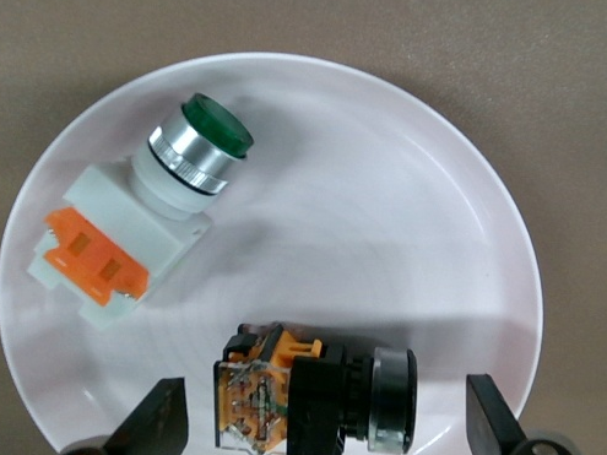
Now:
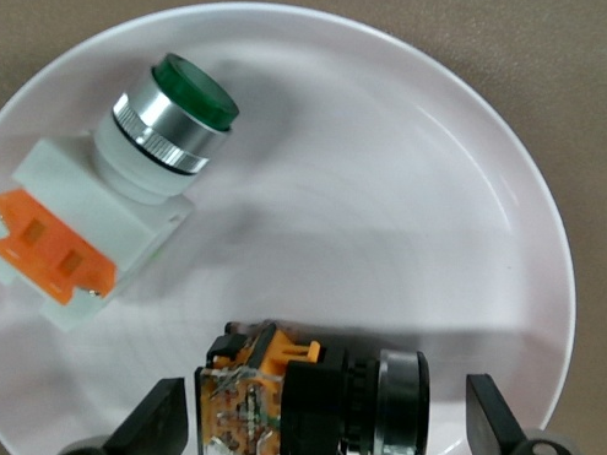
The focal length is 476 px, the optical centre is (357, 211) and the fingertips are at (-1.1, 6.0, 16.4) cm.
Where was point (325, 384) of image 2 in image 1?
[326, 377]
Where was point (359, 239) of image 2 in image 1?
[356, 250]
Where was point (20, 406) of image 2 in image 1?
[55, 396]
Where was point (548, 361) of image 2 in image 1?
[522, 354]
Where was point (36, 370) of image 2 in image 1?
[71, 365]
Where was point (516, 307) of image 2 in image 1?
[493, 308]
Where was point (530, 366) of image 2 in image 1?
[506, 358]
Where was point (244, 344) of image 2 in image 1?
[255, 342]
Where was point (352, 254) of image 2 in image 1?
[350, 262]
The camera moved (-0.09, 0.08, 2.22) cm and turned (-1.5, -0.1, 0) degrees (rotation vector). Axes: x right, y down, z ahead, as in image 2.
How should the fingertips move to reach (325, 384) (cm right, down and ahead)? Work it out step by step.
Same point in image 1: (326, 377)
Lens distortion: small
Corrected for the turn = (326, 377) rotated by (1.5, 0.1, 0) degrees = (327, 363)
Parallax in y = 363 − 384 = -21 px
Pixels from centre = 363 − 211 = 152 px
Depth = (focal length × move down − pixels from centre × move ahead) ÷ parallax = (476 × 0.08 − 152 × 2.22) ÷ (-21) = (38.08 − 337.44) ÷ (-21) = -299.36 ÷ (-21) = 14.3 cm
Right of the camera = (x − centre x) × depth ÷ focal length = (325 − 357) × 14.3 ÷ 476 = -1.0 cm
Down from the camera = (y − centre y) × depth ÷ focal length = (384 − 211) × 14.3 ÷ 476 = 5.2 cm
From the fingertips = (right, down, depth) − fingertips = (-1.0, 5.2, 14.3) − (-1.1, 6.0, 16.4) = (0.1, -0.8, -2.1) cm
Would closing now pinch that exact spot? maybe
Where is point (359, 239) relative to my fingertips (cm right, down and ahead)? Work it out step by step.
Same point in image 1: (356, 250)
Lens distortion: small
Corrected for the turn = (356, 250) rotated by (1.5, 0.1, 0) degrees = (357, 237)
Parallax in x = 357 − 359 = -2 px, too small to triangulate
Estimated depth ≈ 14.7 cm
Right of the camera = (x − centre x) × depth ÷ focal length = (359 − 357) × 14.7 ÷ 476 = 0.1 cm
Down from the camera = (y − centre y) × depth ÷ focal length = (239 − 211) × 14.7 ÷ 476 = 0.9 cm
From the fingertips = (right, down, depth) − fingertips = (0.1, 0.9, 14.7) − (-1.1, 6.0, 16.4) = (1.2, -5.1, -1.7) cm
Would closing now pinch that exact spot? no
